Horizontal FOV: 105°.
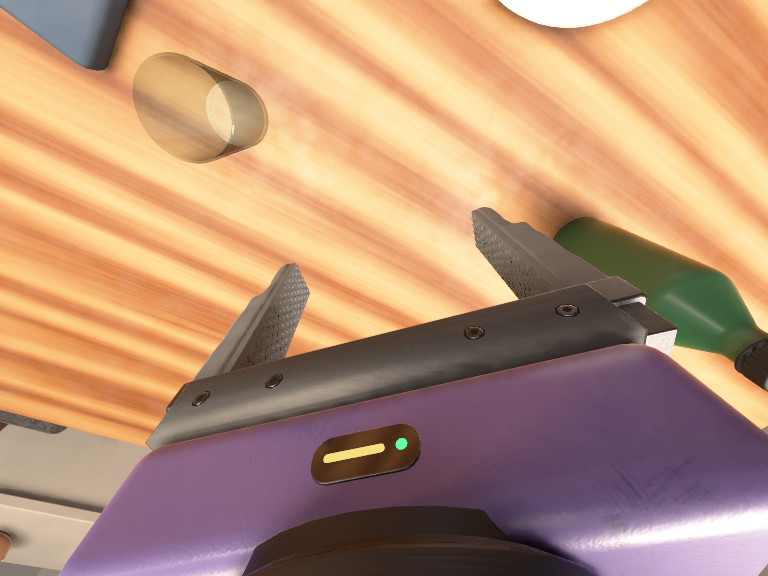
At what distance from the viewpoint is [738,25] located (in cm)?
26.6

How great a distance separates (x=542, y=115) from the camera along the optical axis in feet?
0.978

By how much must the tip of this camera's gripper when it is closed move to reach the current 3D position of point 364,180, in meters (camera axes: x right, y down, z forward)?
(-0.022, -0.098, 0.141)

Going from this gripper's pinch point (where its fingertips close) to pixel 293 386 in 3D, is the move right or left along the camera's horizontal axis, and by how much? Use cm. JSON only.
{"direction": "left", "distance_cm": 2.2}

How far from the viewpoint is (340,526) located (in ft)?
0.122

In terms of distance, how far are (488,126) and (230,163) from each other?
0.273m

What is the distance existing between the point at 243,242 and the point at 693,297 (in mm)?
425

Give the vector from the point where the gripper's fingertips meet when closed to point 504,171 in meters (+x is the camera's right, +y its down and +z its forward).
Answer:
(0.131, -0.107, 0.139)

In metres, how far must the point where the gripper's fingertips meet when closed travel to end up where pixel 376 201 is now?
0.171

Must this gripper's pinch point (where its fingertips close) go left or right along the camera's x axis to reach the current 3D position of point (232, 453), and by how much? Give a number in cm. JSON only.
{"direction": "left", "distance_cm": 3.1}

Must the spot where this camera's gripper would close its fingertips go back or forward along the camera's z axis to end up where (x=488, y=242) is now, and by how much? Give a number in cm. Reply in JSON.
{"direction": "back", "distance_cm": 3.3}

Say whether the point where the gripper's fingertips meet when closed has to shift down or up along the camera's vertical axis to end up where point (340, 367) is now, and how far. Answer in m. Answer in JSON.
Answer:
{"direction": "down", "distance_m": 0.040}

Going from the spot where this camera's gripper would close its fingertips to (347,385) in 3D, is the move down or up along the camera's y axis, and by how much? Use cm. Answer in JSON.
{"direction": "down", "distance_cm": 4.2}

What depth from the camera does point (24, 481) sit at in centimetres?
89.3

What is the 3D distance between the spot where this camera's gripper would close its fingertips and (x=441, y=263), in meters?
0.205

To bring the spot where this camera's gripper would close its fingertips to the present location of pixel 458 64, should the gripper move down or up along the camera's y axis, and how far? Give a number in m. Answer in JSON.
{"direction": "up", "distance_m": 0.189}

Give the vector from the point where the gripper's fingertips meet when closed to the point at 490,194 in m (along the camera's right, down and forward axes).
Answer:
(0.120, -0.085, 0.151)

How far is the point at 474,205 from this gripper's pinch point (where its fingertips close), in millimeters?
202

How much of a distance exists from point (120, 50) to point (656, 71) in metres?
0.499

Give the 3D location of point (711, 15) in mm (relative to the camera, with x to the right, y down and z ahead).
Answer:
(292, -243, 262)
